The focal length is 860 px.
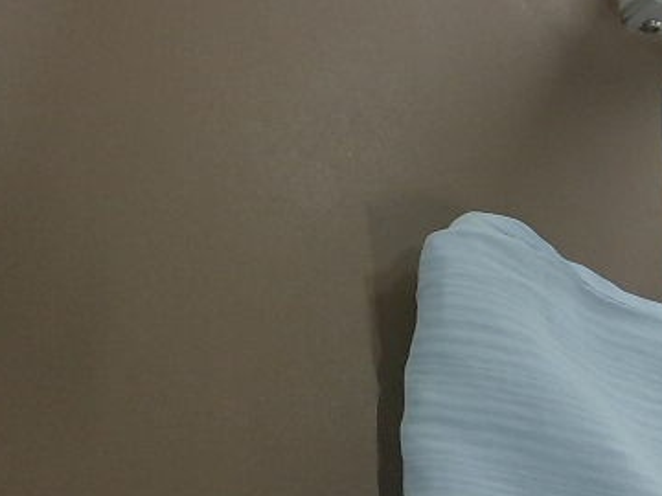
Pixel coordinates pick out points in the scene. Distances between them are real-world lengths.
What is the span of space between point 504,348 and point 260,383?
0.293ft

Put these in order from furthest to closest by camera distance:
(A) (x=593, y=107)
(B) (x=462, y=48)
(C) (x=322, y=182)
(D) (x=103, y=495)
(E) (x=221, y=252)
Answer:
1. (A) (x=593, y=107)
2. (B) (x=462, y=48)
3. (C) (x=322, y=182)
4. (E) (x=221, y=252)
5. (D) (x=103, y=495)

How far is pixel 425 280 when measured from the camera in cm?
31.4

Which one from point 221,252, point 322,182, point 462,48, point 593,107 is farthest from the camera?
point 593,107

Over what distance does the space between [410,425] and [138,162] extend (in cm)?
13.3

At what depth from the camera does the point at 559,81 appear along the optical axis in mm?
415

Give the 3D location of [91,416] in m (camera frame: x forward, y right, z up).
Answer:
(0.261, -0.073, -0.051)

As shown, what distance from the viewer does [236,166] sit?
1.040 ft

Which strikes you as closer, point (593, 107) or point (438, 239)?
point (438, 239)

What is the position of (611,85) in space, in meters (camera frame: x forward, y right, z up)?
(0.432, 0.140, 0.082)

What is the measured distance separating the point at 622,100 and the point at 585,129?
0.117ft

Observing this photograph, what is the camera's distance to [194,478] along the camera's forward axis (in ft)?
0.880

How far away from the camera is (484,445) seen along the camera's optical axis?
310 millimetres

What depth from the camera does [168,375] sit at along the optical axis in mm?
276

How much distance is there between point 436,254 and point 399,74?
97 millimetres

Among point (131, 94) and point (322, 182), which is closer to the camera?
point (131, 94)

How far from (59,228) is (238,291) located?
64 mm

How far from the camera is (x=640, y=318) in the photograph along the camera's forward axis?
364 millimetres

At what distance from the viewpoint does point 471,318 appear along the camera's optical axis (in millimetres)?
309

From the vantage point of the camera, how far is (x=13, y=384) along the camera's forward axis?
0.254m

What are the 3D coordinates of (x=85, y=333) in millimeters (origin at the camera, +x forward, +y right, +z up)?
(269, -78, -27)

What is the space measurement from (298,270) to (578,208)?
14.8cm

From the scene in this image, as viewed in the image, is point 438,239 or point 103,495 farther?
point 438,239
